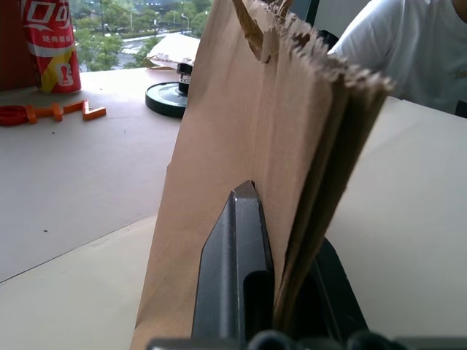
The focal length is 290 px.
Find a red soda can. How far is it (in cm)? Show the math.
Location: (46, 18)
Endpoints: (29, 49), (74, 41)
Size in the image = √((74 − 29)² + (49 − 41)²) = 46 px
Real size ≈ 5.7 cm
Distance from the camera = focal length × real size / size in the image = 290 × 5.7 / 46 = 35.9 cm
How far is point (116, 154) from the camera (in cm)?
28.1
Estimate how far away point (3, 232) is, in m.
0.18
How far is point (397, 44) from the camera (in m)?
0.72
